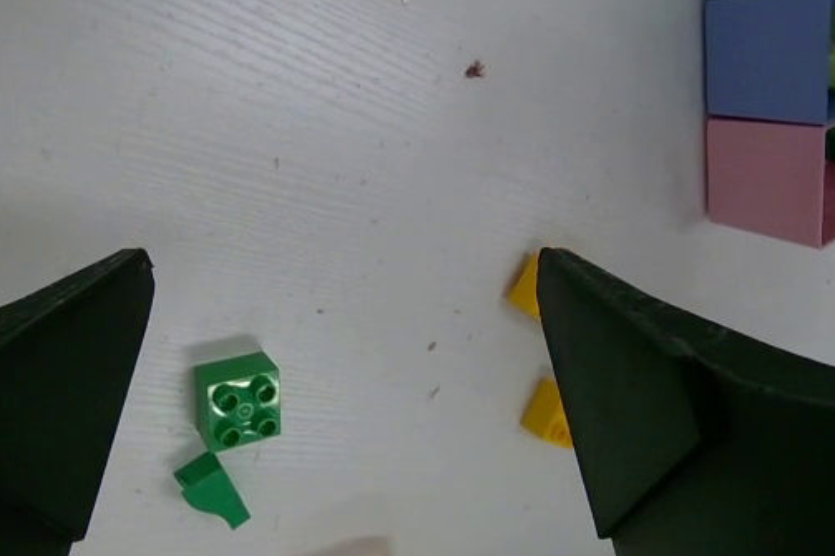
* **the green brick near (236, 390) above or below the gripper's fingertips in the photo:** below
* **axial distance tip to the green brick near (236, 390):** 2.2 centimetres
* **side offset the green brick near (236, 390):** 4.6 centimetres left
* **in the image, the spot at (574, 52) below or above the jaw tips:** above
